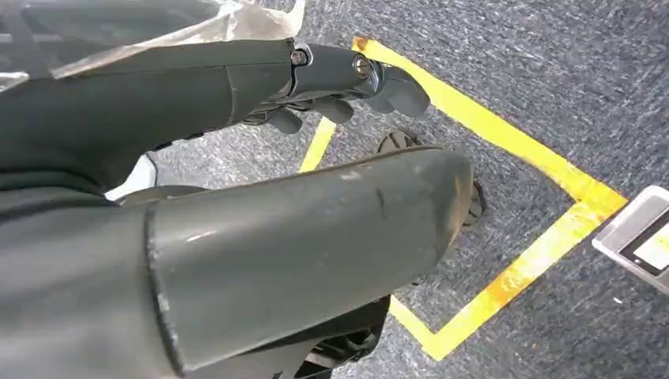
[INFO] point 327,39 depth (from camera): 66 centimeters
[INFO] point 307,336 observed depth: 23 centimeters
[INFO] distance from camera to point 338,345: 27 centimeters
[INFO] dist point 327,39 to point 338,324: 57 centimeters
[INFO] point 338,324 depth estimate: 25 centimeters
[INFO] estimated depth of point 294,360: 25 centimeters
